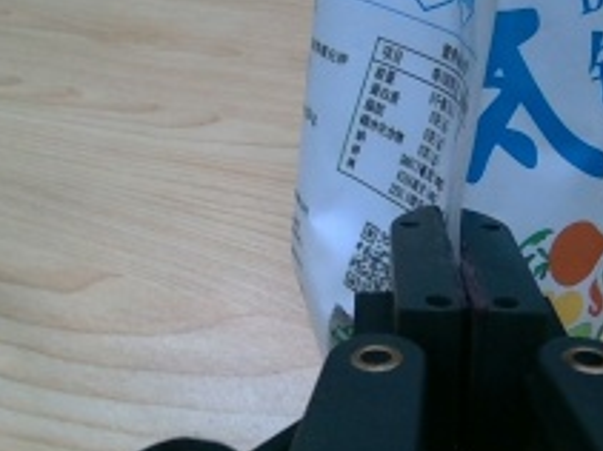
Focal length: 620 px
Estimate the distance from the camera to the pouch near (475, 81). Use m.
0.106 m.

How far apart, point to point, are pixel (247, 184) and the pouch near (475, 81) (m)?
0.158 m.

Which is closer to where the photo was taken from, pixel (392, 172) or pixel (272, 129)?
Pixel (392, 172).

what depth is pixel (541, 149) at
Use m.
0.112 m.

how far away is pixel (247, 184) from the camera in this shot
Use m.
0.255 m.

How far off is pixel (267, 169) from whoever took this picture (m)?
0.260 m.

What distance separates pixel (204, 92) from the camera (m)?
0.310 m.

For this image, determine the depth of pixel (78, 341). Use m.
0.208 m.

